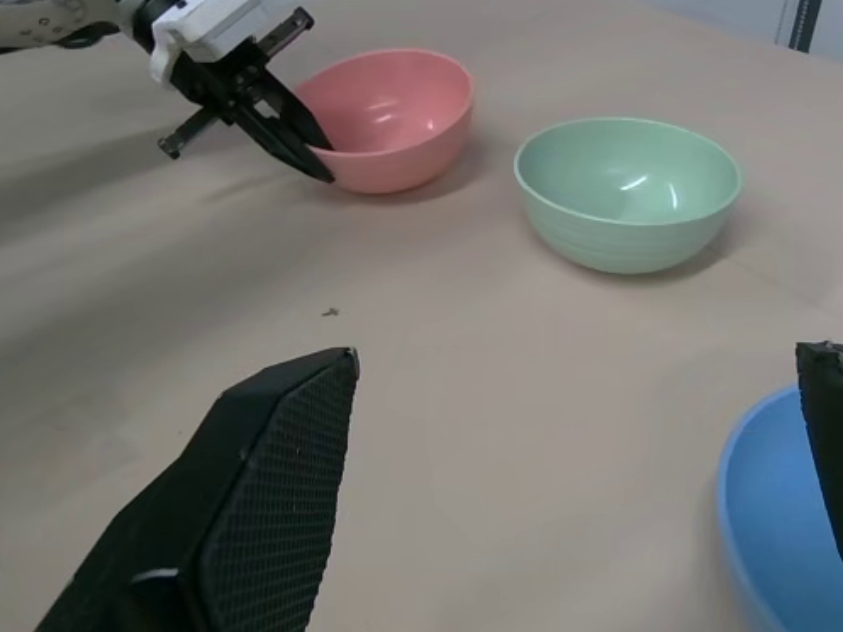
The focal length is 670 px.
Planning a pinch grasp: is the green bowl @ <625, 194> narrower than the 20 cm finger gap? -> Yes
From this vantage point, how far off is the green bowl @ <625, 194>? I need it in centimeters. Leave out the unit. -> 43.6
